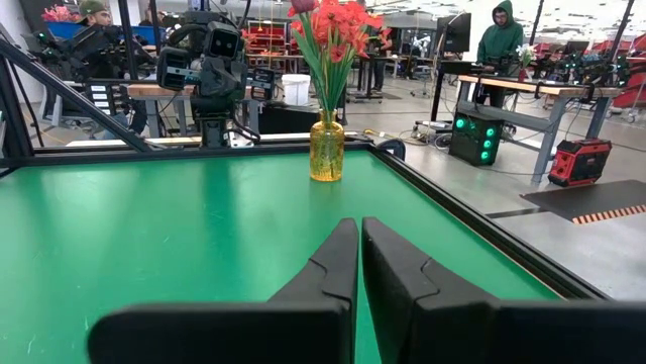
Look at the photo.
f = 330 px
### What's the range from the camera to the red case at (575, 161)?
The red case at (575, 161) sits about 2.75 m away.

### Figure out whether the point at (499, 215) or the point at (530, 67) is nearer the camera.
The point at (499, 215), by the look of it.

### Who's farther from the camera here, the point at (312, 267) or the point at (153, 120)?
It would be the point at (153, 120).

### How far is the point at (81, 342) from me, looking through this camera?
0.27 m or so.

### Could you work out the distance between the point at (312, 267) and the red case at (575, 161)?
It's about 3.44 m.

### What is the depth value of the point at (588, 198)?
It's about 2.61 m away.

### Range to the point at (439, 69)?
The depth is 3.91 m.

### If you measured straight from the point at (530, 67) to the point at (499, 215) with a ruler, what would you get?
About 1.88 m.

